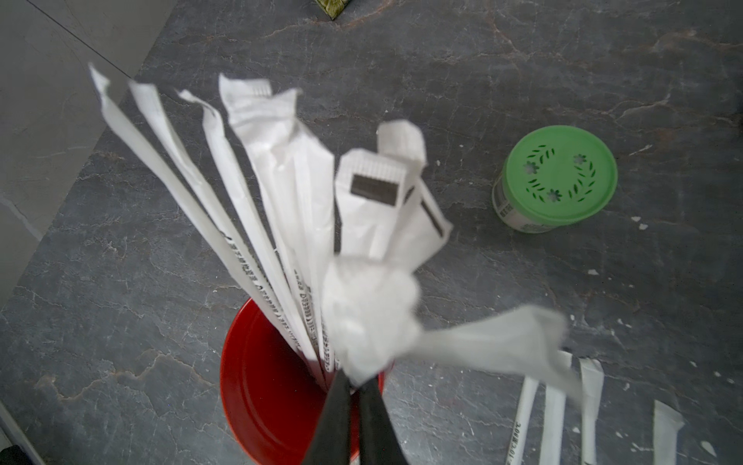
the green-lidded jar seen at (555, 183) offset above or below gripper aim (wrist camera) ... up by 3.5 cm
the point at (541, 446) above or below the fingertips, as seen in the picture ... below
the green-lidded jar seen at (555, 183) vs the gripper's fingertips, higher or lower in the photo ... higher
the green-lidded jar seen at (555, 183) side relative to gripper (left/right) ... right
